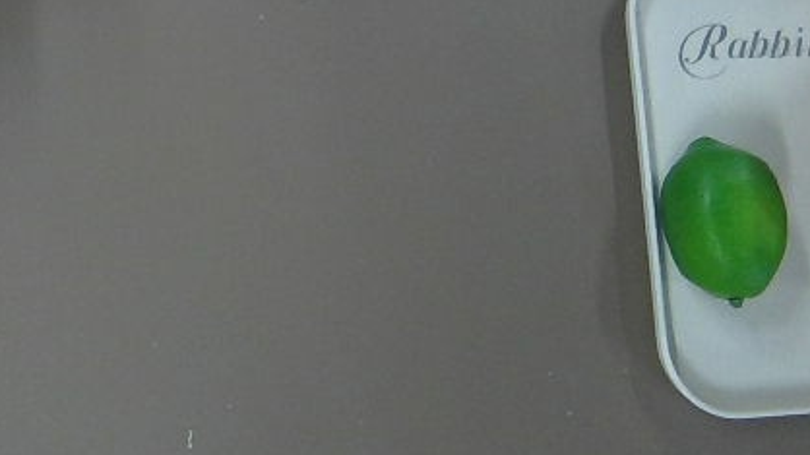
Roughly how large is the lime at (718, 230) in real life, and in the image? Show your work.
Actual size ≈ 6.2 cm
Edge pixels: (694, 283), (753, 155)
Size in pixels = √((753 − 694)² + (283 − 155)²) = 141 px
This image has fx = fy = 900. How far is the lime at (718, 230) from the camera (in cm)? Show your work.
Distance = focal length × actual size / size in pixels = 900 × 6.2 / 141 = 39.6 cm
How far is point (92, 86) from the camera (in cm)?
42.0
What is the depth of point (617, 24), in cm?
44.7
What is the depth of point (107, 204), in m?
0.411
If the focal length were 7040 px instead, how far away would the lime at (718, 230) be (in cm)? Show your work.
Distance = focal length × actual size / size in pixels = 7040 × 6.2 / 141 = 309.6 cm
